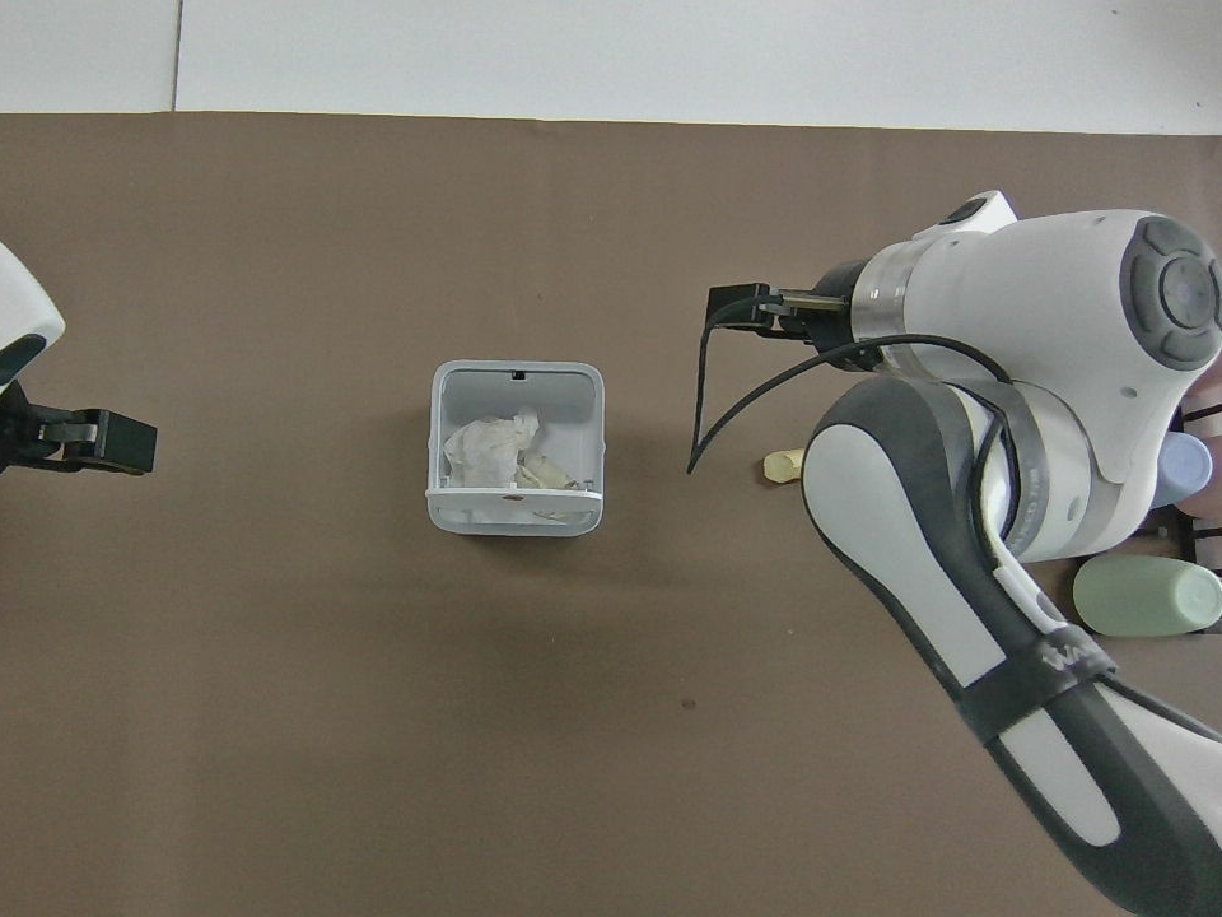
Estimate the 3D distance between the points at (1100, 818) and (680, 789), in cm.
53.3
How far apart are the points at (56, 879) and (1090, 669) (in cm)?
87.1
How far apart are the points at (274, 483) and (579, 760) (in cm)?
40.8
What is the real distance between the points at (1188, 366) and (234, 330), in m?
0.789
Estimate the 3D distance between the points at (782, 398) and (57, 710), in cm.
77.0
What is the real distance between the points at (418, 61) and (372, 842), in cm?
79.9
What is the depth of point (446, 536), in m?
0.865
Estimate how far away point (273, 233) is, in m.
0.912
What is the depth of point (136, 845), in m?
0.817
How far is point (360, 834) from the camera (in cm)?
82.6
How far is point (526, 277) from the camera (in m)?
0.907
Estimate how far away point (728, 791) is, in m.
0.844
